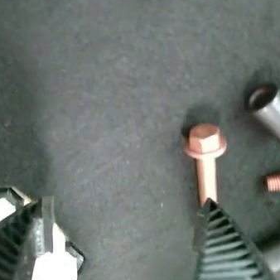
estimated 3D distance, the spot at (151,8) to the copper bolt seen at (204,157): 7 centimetres
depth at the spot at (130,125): 19 centimetres
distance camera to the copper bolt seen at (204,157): 19 centimetres
